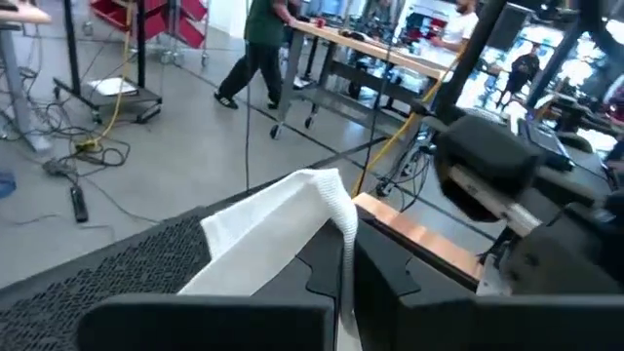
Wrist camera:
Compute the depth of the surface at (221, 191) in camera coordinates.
About 2.055 m.
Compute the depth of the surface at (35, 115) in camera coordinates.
About 2.183 m.
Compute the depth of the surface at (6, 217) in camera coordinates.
About 1.449 m.
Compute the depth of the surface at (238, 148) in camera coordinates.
About 2.612 m.
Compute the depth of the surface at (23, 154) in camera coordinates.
About 1.851 m.
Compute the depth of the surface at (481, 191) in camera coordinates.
About 0.151 m.
